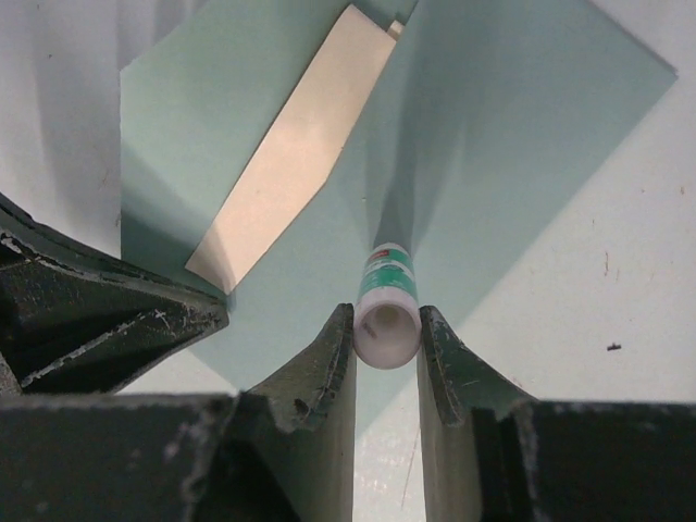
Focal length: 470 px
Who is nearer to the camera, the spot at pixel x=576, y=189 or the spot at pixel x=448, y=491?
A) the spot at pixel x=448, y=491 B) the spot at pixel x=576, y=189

A

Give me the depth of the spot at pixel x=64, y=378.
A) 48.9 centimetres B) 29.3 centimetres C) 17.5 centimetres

C

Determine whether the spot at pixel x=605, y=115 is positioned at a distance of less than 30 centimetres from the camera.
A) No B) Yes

B

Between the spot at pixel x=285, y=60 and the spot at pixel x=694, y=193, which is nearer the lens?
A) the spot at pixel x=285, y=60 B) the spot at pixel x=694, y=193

B

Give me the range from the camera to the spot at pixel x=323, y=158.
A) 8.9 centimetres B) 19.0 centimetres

B

